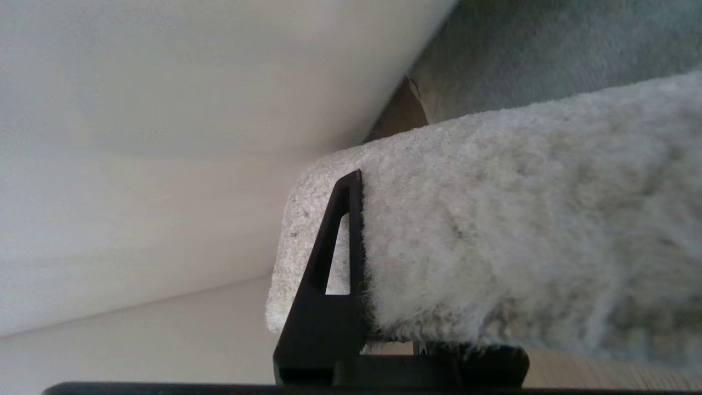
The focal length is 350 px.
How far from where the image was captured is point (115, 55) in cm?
12.9

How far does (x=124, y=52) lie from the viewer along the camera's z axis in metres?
0.129

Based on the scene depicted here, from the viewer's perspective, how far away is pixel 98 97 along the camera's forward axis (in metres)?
0.141
